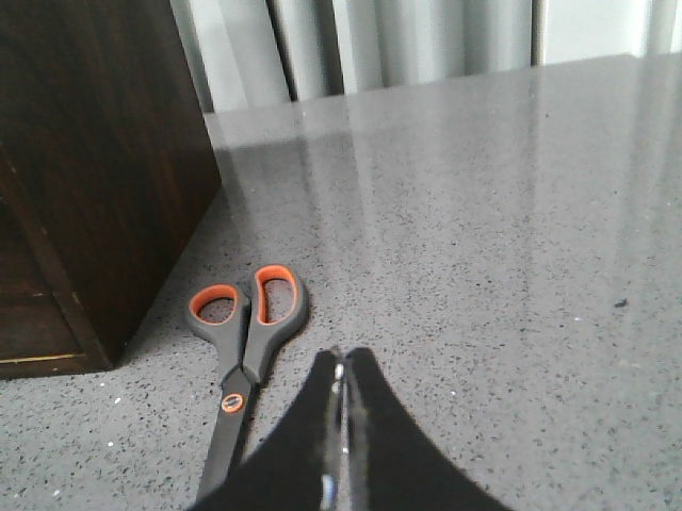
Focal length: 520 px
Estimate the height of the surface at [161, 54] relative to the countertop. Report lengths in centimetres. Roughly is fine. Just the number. 14
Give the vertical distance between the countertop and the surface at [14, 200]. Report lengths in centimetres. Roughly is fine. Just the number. 11
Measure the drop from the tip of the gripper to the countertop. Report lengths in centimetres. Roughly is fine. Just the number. 11
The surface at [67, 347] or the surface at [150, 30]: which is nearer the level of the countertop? surface at [67, 347]
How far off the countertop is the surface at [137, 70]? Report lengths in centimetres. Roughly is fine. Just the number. 14
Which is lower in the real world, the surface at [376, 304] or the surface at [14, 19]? surface at [376, 304]
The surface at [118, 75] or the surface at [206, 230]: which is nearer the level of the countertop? surface at [206, 230]
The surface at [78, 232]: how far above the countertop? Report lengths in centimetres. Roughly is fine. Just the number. 8
